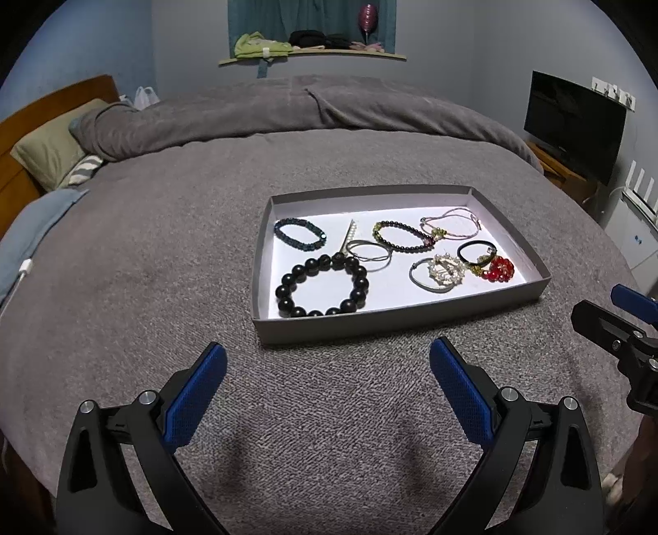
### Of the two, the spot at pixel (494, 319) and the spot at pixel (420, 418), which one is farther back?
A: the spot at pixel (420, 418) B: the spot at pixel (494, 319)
B: the spot at pixel (494, 319)

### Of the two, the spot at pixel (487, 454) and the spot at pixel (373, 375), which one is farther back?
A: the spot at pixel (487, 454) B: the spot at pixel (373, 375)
B: the spot at pixel (373, 375)

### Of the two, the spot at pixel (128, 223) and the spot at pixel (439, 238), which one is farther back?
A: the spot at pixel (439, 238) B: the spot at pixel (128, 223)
B: the spot at pixel (128, 223)

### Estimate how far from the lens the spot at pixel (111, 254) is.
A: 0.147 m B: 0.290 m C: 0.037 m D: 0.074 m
B: 0.290 m

